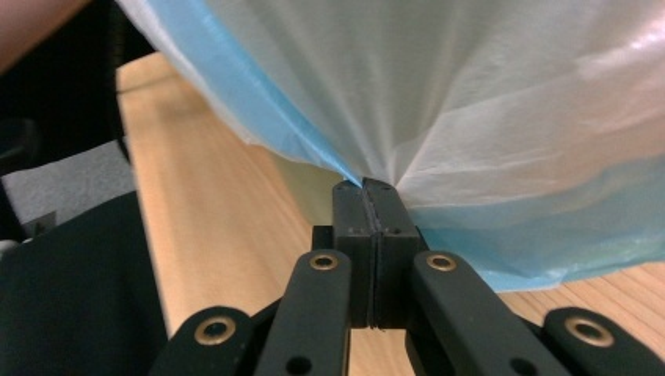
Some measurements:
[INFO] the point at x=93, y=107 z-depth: 93 centimetres
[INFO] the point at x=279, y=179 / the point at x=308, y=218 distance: 5 centimetres
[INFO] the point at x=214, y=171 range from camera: 26 centimetres
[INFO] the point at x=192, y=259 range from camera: 21 centimetres
